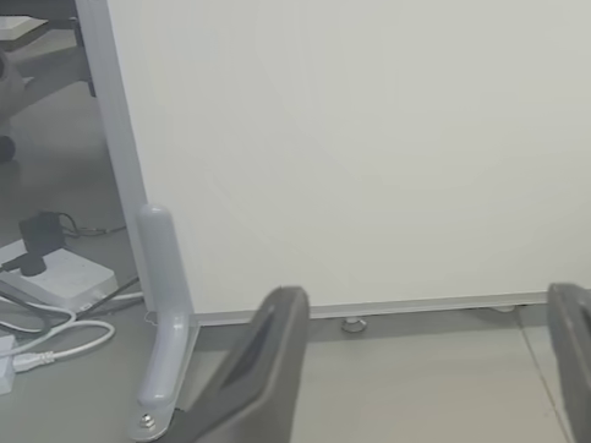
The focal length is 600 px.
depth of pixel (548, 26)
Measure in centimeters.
Close to 64.7 centimeters.

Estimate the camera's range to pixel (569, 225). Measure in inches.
It's 30.2 inches away.

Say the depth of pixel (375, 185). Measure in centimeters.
The camera is 74.8 centimeters from pixel (375, 185).

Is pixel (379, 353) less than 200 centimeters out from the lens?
yes

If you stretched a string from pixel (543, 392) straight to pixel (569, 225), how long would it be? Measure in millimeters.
Best guess: 232 millimeters.

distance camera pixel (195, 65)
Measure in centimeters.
69.0 centimeters, roughly.

